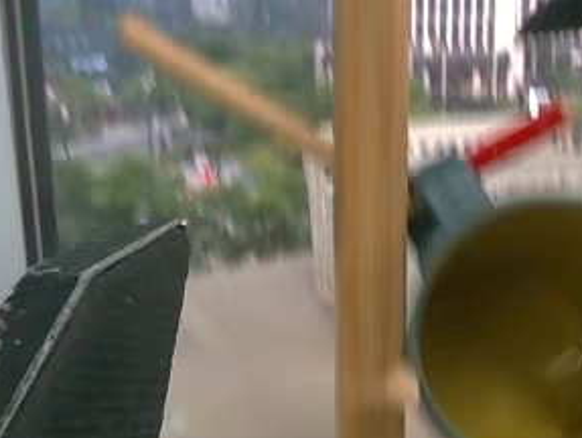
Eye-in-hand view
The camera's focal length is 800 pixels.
Q: distance camera the mug @ (556, 337)
Roughly is fine.
A: 26cm.
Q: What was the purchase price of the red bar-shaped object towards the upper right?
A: The photo cannot show that.
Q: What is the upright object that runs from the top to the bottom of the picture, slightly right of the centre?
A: It is a wooden post.
Q: If I'm looking through this camera, how far away is the point at (380, 153)? Roughly is fine.
A: 23cm.
Q: Find the distance between the point at (359, 256) and the camera. Roughly is fine.
A: 24cm.
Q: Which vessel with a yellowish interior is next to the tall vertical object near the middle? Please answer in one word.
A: Mug
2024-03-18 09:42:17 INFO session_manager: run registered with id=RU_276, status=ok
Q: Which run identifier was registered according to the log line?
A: The registered run identifier is RU_276.
Q: Distance of the post @ (370, 213) from the lens? Roughly is fine.
A: 23cm.
